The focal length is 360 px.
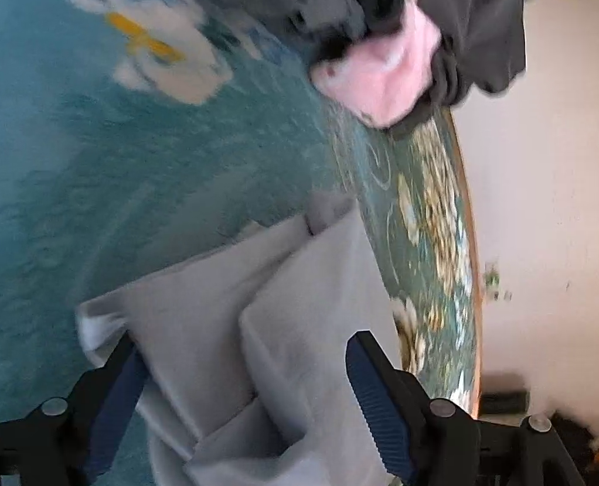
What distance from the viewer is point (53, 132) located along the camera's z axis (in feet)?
0.34

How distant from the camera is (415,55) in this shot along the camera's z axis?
0.30 meters

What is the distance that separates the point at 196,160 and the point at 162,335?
93 mm

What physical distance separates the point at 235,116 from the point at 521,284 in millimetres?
2204

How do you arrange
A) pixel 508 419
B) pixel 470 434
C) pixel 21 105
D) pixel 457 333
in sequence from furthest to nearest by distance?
pixel 508 419 → pixel 457 333 → pixel 21 105 → pixel 470 434

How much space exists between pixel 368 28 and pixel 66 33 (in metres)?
0.23

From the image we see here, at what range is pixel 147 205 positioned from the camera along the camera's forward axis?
13.8 centimetres

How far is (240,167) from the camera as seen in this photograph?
0.19 meters

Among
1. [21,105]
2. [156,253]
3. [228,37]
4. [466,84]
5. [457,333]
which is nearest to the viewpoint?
[21,105]

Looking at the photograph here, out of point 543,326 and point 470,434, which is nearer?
point 470,434

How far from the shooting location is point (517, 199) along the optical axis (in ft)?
6.15

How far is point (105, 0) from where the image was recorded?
0.13m

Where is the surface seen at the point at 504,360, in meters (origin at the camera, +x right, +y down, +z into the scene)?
(1.297, 0.718, 1.893)

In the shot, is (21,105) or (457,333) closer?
(21,105)

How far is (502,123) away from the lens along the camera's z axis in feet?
6.15

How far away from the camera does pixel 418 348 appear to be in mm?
414

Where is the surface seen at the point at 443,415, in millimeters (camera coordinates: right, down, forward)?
(36, 41, 75)

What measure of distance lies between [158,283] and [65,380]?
49mm

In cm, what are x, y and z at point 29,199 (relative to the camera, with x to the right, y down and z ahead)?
(-9.0, -1.5, 9.6)

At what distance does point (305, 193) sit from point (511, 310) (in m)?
2.16

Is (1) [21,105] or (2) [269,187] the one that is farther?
(2) [269,187]

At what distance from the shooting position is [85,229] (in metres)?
0.11
